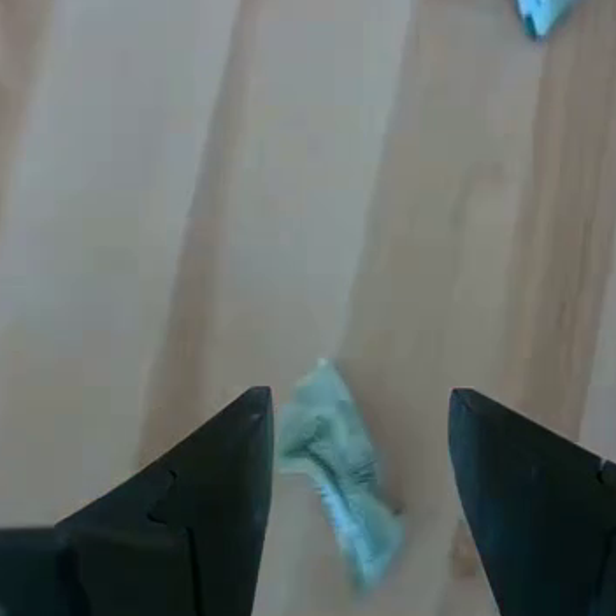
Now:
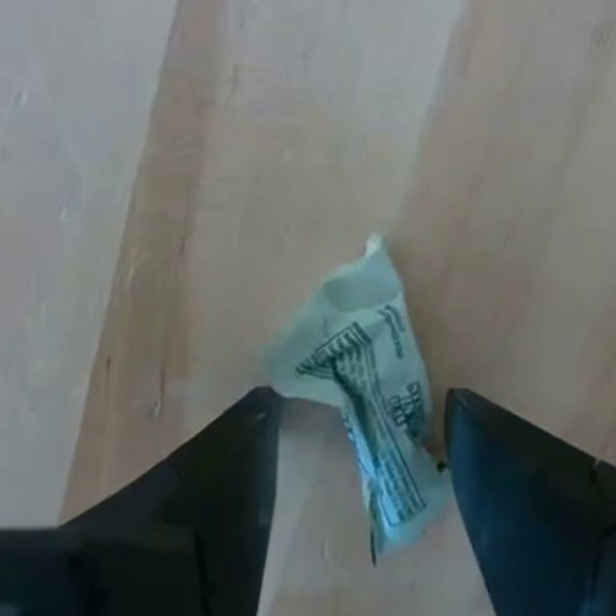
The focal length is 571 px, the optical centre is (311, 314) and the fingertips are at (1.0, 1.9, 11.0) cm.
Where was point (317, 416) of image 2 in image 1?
[299, 488]
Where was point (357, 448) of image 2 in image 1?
[331, 507]
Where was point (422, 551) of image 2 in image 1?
[387, 583]
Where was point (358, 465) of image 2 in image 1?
[332, 523]
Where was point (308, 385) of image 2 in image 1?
[290, 463]
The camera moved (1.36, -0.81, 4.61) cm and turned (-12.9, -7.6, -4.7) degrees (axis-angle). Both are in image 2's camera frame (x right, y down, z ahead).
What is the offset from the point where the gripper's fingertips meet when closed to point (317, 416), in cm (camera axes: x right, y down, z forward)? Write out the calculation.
Same point in image 1: (299, 488)
Lens distortion: small
Corrected for the turn = (299, 488) rotated by (12.9, 7.6, 4.7) degrees = (366, 356)
Disparity in y = 356 - 416 = -60 px
Pixels from centre = 356 - 314 = 42 px
Depth = (focal length * move down - pixels from centre * move ahead) / disparity = (571 * (-0.81) - 42 * 4.61) / (-60) = (-462.51 - 193.62) / (-60) = -656.13 / (-60) = 10.9 cm
Right of the camera = (x - centre x) * depth / focal length = (317 - 311) * 10.9 / 571 = 0.1 cm
Down from the camera = (y - centre y) * depth / focal length = (416 - 314) * 10.9 / 571 = 1.9 cm
From the fingertips = (right, down, depth) - fingertips = (0.1, 1.9, 10.9) - (1.0, 1.9, 11.0) = (-0.9, 0.0, -0.1) cm
Would the fingertips close on that exact spot? yes
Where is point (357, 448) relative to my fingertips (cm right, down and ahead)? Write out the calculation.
Same point in image 1: (331, 507)
Lens distortion: small
Corrected for the turn = (331, 507) rotated by (12.9, 7.6, 4.7) degrees = (395, 377)
Disparity in y = 377 - 448 = -71 px
Pixels from centre = 377 - 314 = 63 px
Depth = (focal length * move down - pixels from centre * move ahead) / disparity = (571 * (-0.81) - 63 * 4.61) / (-71) = (-462.51 - 290.43) / (-71) = -752.94 / (-71) = 10.6 cm
Right of the camera = (x - centre x) * depth / focal length = (357 - 311) * 10.6 / 571 = 0.9 cm
Down from the camera = (y - centre y) * depth / focal length = (448 - 314) * 10.6 / 571 = 2.5 cm
From the fingertips = (right, down, depth) - fingertips = (0.9, 2.5, 10.6) - (1.0, 1.9, 11.0) = (-0.1, 0.6, -0.4) cm
Would the fingertips close on that exact spot? yes
